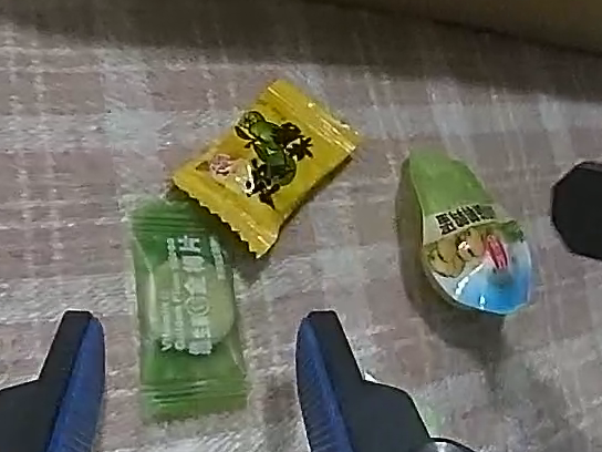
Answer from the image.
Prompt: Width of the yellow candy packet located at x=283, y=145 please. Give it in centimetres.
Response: 2.4 cm.

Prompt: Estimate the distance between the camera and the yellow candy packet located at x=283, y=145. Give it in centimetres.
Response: 16.3 cm.

